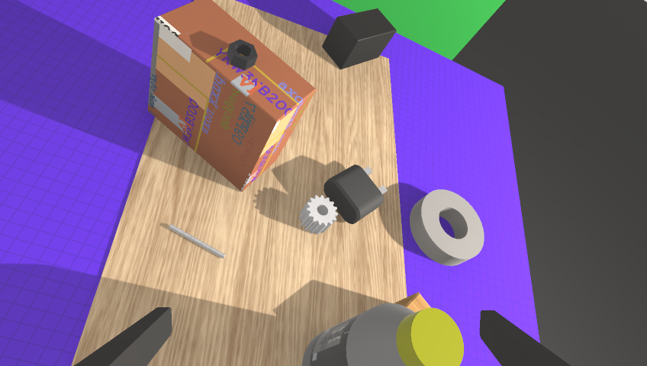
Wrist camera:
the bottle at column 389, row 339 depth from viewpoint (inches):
7.9
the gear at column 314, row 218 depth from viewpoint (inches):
12.4
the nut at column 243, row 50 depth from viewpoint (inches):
10.3
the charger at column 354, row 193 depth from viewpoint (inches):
13.2
